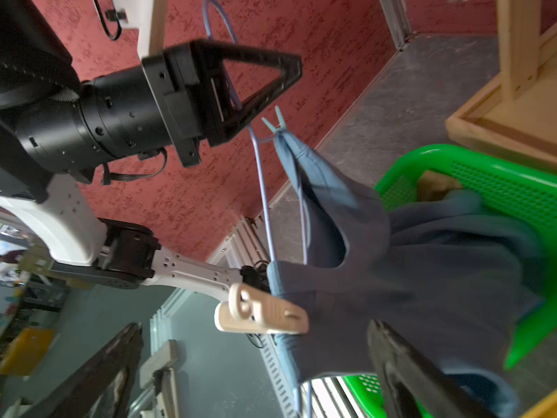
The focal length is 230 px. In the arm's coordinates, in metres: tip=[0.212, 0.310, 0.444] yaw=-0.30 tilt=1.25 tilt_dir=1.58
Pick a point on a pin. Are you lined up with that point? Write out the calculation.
Pin: pixel (261, 314)
Spot straight below the gripper: (349, 362)
Offset right in the image ≈ -0.015 m
Offset up in the image ≈ 0.015 m
Image right, in the arm's axes = (cos(yaw), sin(yaw)) = (cos(-0.30), sin(-0.30)) = (0.955, -0.296)
Image up, in the arm's axes = (-sin(yaw), cos(yaw)) = (0.296, 0.955)
Move = offset right × image right + offset up × image up = -0.015 × (0.955, -0.296) + 0.015 × (0.296, 0.955) = (-0.010, 0.019) m
Goal = tip + move = (0.212, 0.310) + (-0.010, 0.019) = (0.202, 0.329) m
Length of the move = √((-0.010)² + 0.019²) = 0.021 m
Lined up (within 0.02 m)? 0.021 ≥ 0.02, so no
